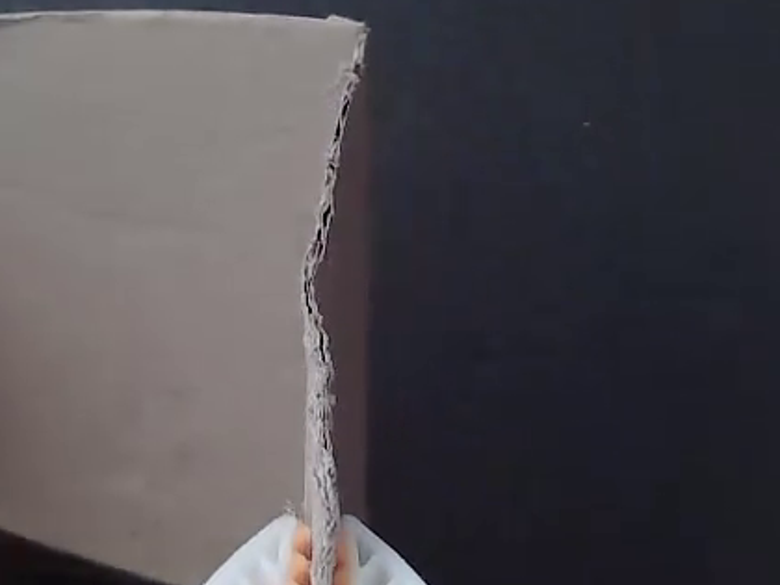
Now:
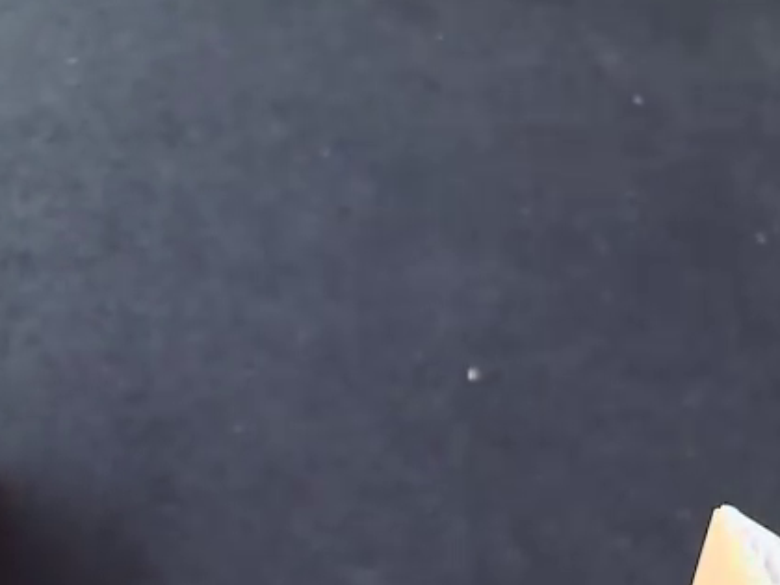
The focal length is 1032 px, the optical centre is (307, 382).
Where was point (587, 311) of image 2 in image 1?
out of view
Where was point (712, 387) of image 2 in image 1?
out of view
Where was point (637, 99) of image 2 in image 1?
out of view
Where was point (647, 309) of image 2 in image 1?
out of view
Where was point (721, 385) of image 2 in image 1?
out of view
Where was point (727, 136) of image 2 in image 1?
out of view
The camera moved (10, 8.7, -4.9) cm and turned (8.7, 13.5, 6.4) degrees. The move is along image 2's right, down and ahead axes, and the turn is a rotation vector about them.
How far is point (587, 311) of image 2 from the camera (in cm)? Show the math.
Same point in image 1: out of view, so can't triangulate
Estimated depth ≈ 32.3 cm
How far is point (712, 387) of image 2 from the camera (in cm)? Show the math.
Same point in image 1: out of view, so can't triangulate
Estimated depth ≈ 31.0 cm
